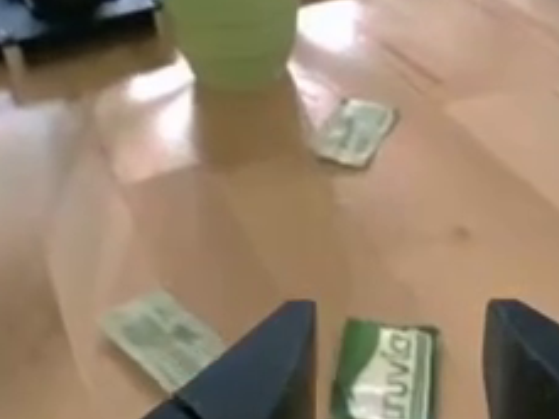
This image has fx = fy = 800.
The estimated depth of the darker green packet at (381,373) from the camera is 317mm.
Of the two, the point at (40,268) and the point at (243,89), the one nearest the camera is the point at (40,268).
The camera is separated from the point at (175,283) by 369mm.
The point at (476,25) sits 551mm from the camera.
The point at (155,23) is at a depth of 588mm.
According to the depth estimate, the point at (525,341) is 89mm from the camera.
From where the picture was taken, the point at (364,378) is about 316mm away.
